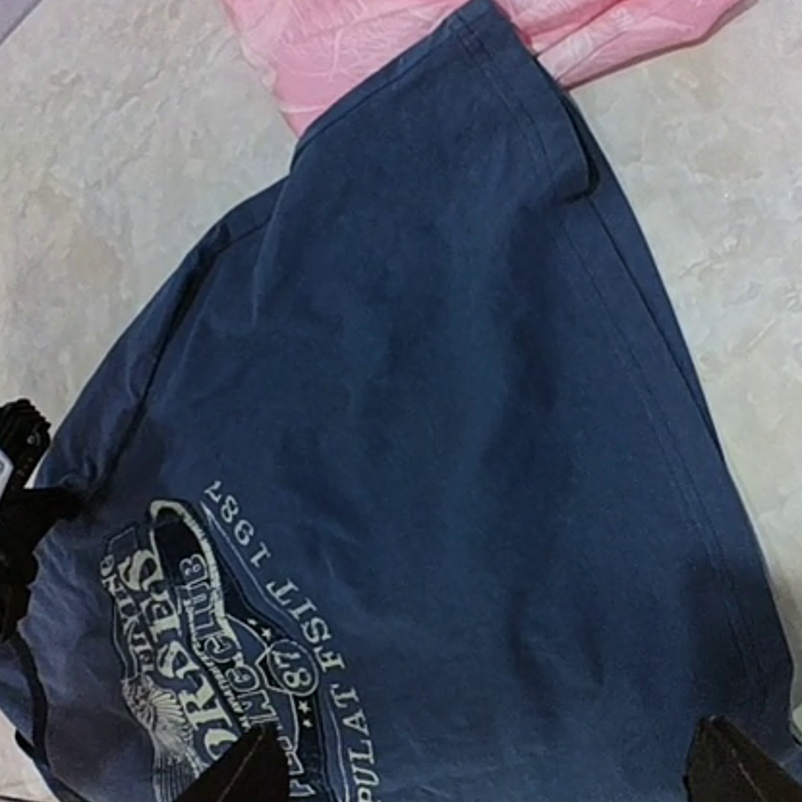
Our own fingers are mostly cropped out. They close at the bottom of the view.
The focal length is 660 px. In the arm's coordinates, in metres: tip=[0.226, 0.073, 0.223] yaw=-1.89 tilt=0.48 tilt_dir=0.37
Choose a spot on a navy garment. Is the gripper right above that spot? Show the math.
Navy garment: at (414, 520)
Spot straight below the gripper: (628, 504)
Error right in the picture ≈ -0.106 m
Error up in the picture ≈ -0.012 m
Picture right, in the arm's axes = (cos(yaw), sin(yaw)) = (cos(-1.89), sin(-1.89)) = (-0.314, -0.949)
Picture up, in the arm's axes = (-sin(yaw), cos(yaw)) = (0.949, -0.314)
Move = error right × picture right + error up × picture up = -0.106 × (-0.314, -0.949) + (-0.012) × (0.949, -0.314) = (0.022, 0.104) m
Target = tip + move = (0.226, 0.073) + (0.022, 0.104) = (0.248, 0.177) m
Distance to move = √(0.022² + 0.104²) = 0.106 m
Lined up (within 0.02 m)? 0.106 ≥ 0.02, so no
